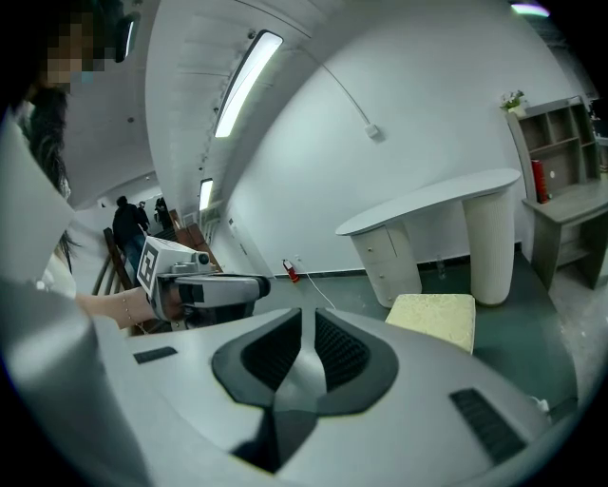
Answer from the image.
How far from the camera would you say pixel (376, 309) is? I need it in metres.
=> Looks like 1.091 m.
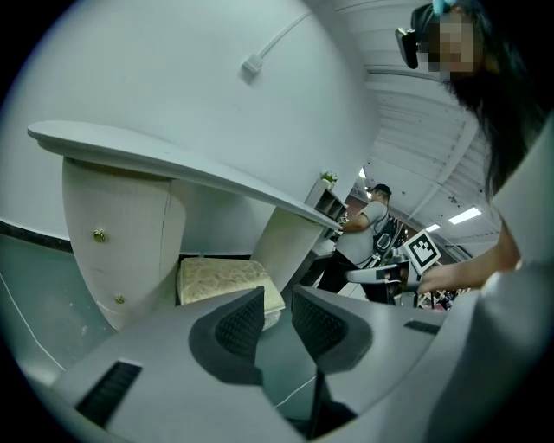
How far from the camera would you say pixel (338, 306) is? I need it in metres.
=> Looks like 0.064 m.
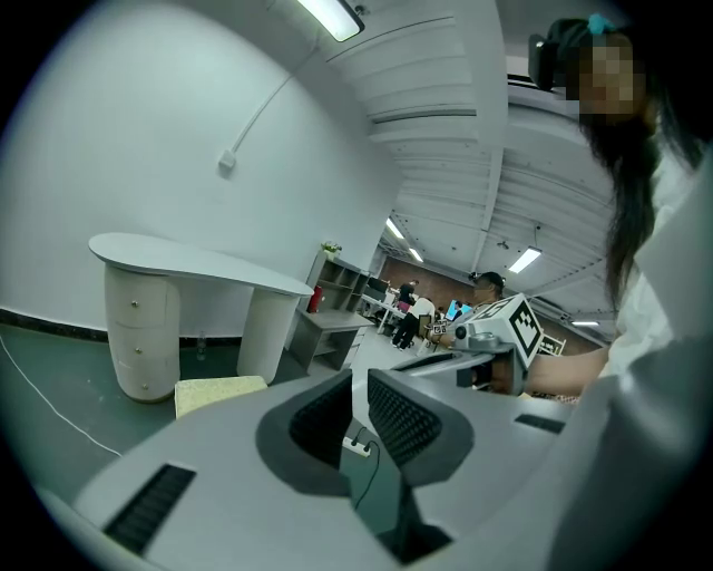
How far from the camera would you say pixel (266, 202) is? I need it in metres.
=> Looks like 1.069 m.
